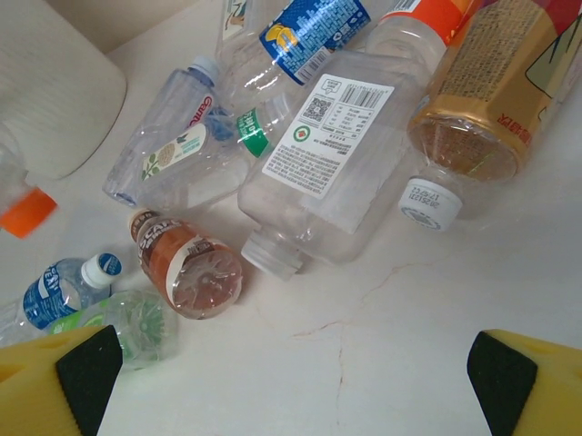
- Rotate this picture by 180°. Which side is the brown bottle at (x=195, y=272) on relative to the white-labelled bottle at (x=320, y=194), left or right?
- Right
- If each half of the frame held a separate inventory, which half's inventory, right or left, would be missing the brown bottle at (x=195, y=272)?
- Right
